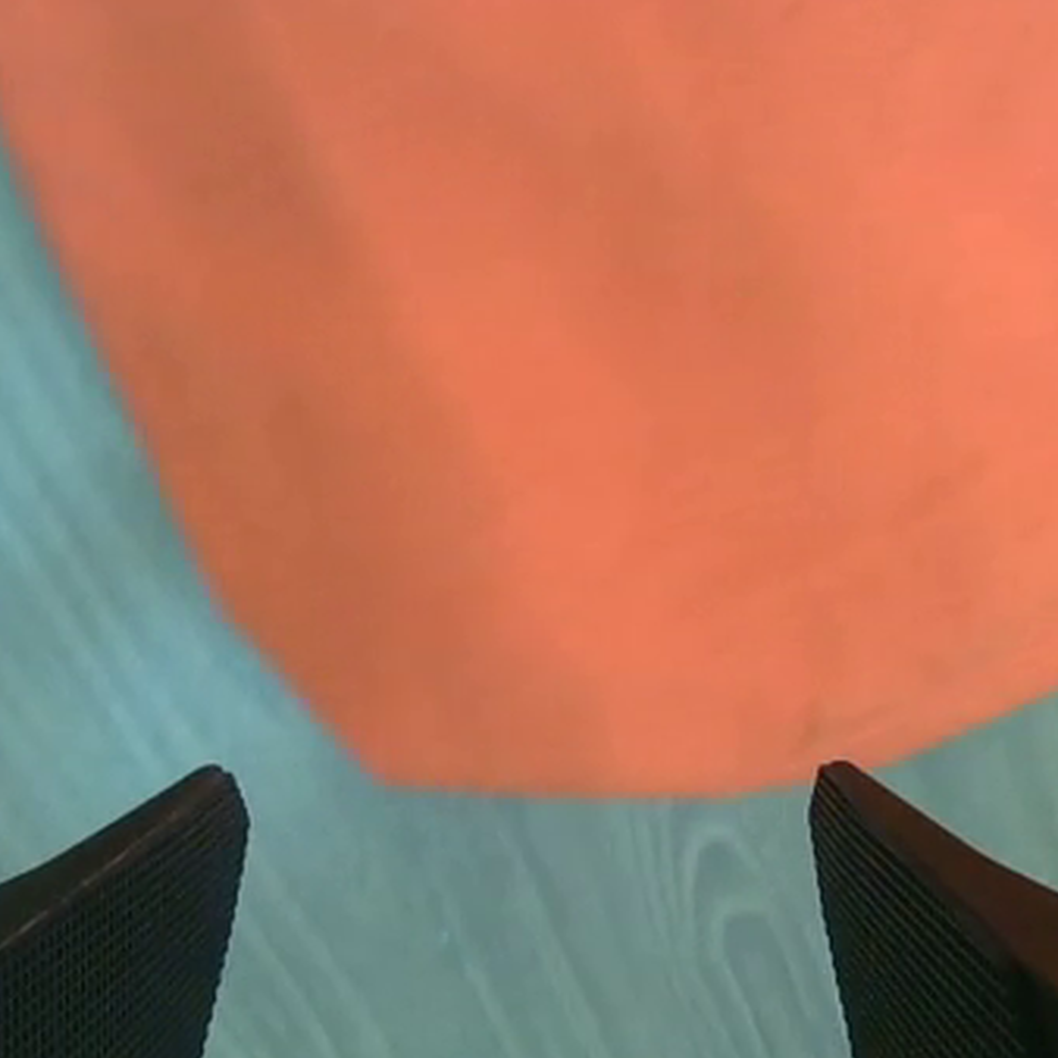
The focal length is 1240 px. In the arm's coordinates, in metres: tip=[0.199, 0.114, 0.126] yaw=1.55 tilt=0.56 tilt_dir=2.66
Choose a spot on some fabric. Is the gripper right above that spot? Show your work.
Fabric: pixel (708, 333)
Where the gripper would land: (394, 539)
Error right in the picture ~ 0.064 m
Error up in the picture ~ 0.037 m
Picture right, in the arm's axes = (cos(yaw), sin(yaw)) = (cos(1.55), sin(1.55)) = (0.021, 1.000)
Picture up, in the arm's axes = (-sin(yaw), cos(yaw)) = (-1.000, 0.021)
Move = error right * picture right + error up * picture up = 0.064 * (0.021, 1.000) + 0.037 * (-1.000, 0.021) = (-0.036, 0.065) m
Goal = tip + move = (0.199, 0.114) + (-0.036, 0.065) = (0.163, 0.179) m
Distance to move = sqrt((-0.036)**2 + 0.065**2) = 0.074 m
Lined up (within 0.02 m)? 0.074 >= 0.02, so no
